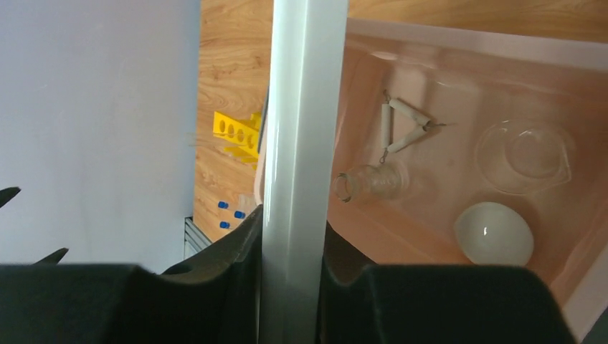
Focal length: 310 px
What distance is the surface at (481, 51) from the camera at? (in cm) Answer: 17.7 centimeters
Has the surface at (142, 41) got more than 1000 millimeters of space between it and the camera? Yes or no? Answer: No
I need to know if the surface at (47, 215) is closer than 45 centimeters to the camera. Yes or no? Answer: No
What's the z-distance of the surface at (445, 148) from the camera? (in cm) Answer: 33.3 centimeters
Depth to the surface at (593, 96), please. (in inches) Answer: 8.6 inches
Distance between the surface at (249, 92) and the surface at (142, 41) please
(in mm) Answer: 345 millimeters
